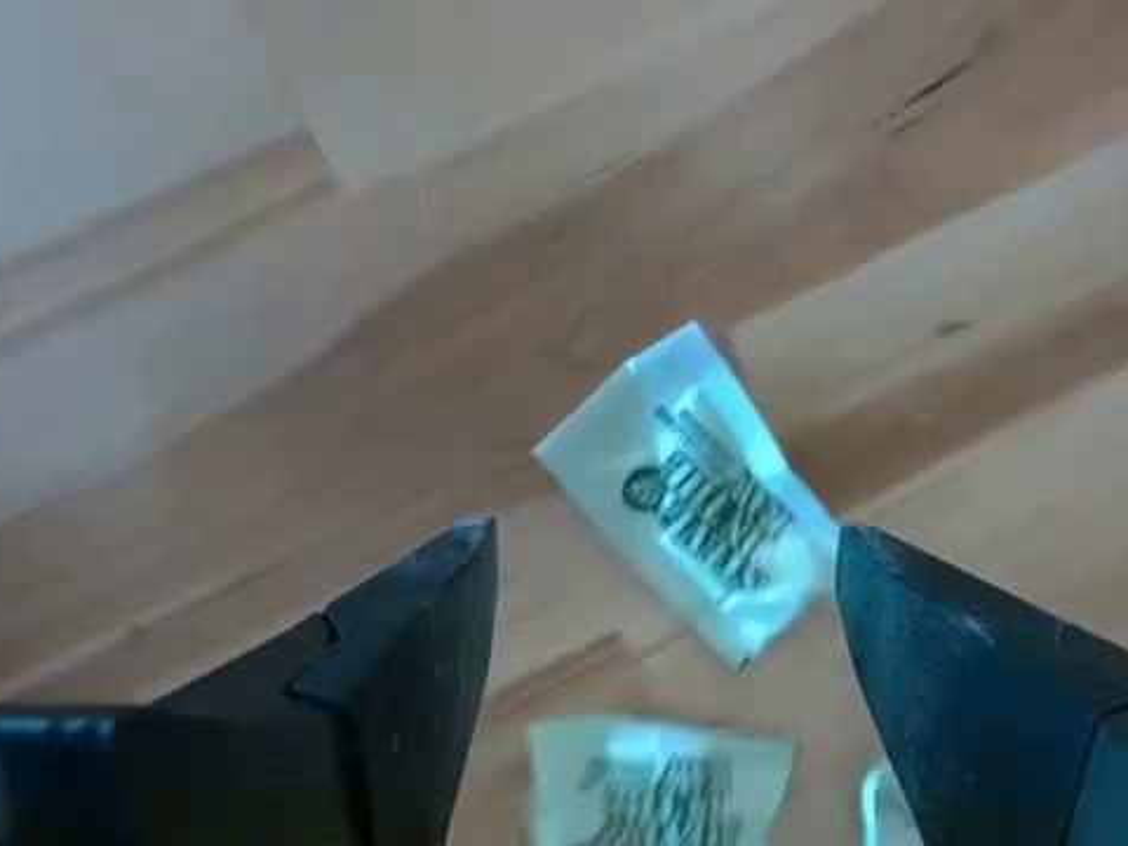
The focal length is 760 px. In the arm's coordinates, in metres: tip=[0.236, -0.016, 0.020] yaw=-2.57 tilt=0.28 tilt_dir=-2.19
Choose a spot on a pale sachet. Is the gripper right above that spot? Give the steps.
Pale sachet: pixel (663, 459)
Where the gripper would land: (626, 502)
Offset right in the image ≈ 0.006 m
Offset up in the image ≈ 0.008 m
Image right, in the arm's axes = (cos(yaw), sin(yaw)) = (cos(-2.57), sin(-2.57)) = (-0.841, -0.541)
Image up, in the arm's axes = (-sin(yaw), cos(yaw)) = (0.541, -0.841)
Move = offset right * image right + offset up * image up = 0.006 * (-0.841, -0.541) + 0.008 * (0.541, -0.841) = (-0.001, -0.010) m
Goal = tip + move = (0.236, -0.016) + (-0.001, -0.010) = (0.235, -0.026) m
Length of the move = sqrt((-0.001)^2 + (-0.010)^2) = 0.010 m
Lined up (within 0.02 m)? 0.010 < 0.02, so yes
